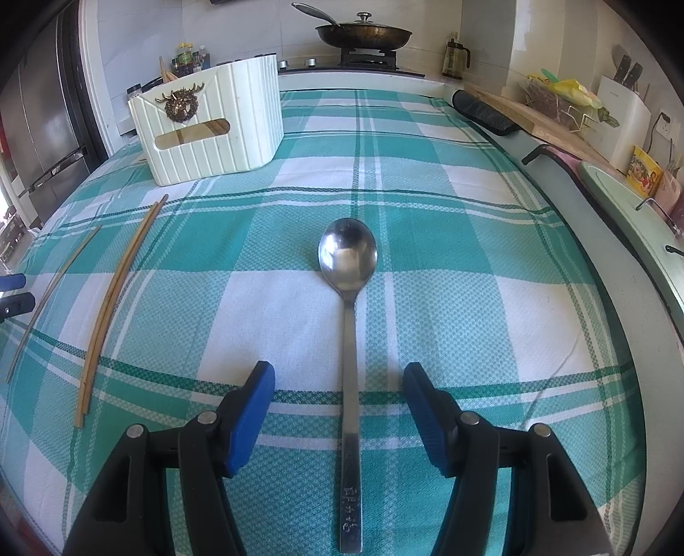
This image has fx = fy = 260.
Of the utensil box at pixel <213, 123> and the chopsticks at pixel <112, 298>, the one farther from the camera is the utensil box.
The z-distance from the camera to the spot at pixel <354, 308> is fifteen centimetres.
Between the spot at pixel <494, 250> and the spot at pixel <414, 313>, the object deeper in the scene is the spot at pixel <494, 250>.
The metal spoon at pixel <349, 341> and the spot at pixel <341, 482> differ in depth, and the closer of them is the spot at pixel <341, 482>.
As the crow flies, the chopsticks at pixel <112, 298> to the metal spoon at pixel <349, 341> is eighteen centimetres.
